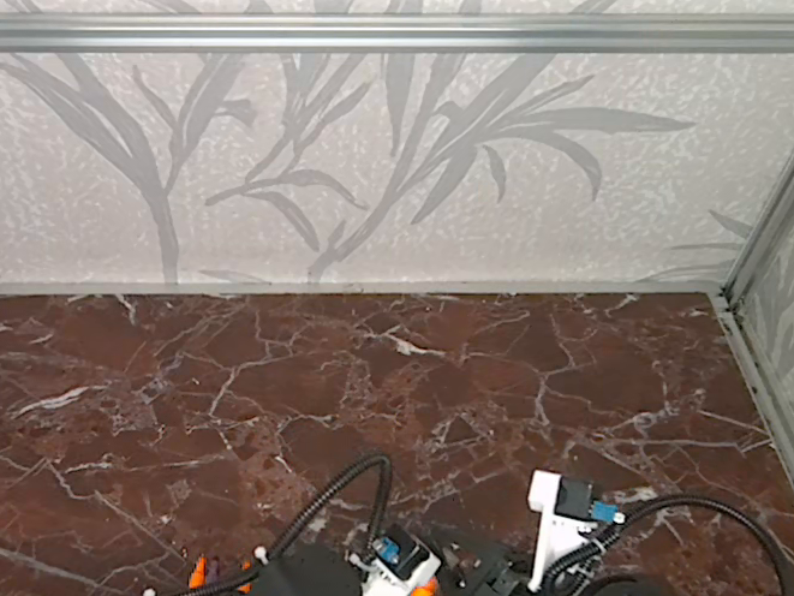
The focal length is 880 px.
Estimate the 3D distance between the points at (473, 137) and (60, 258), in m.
0.583
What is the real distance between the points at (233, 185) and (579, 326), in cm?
50.5
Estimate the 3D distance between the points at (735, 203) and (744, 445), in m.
0.333
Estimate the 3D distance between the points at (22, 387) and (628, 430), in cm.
76.5
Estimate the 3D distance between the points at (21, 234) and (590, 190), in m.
0.767
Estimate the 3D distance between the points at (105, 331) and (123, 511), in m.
0.291
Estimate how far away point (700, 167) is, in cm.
113.9
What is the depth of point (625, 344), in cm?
118.5
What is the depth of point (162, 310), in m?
1.222
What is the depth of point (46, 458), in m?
1.061
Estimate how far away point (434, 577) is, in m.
0.710
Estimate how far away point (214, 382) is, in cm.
114.2
